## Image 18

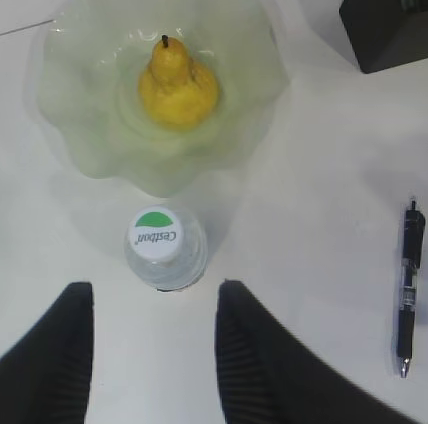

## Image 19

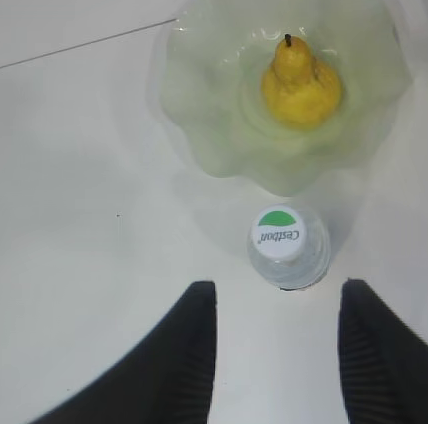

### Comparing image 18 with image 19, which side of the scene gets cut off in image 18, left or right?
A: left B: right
A

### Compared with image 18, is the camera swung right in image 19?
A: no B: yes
A

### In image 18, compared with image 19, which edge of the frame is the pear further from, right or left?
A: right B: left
A

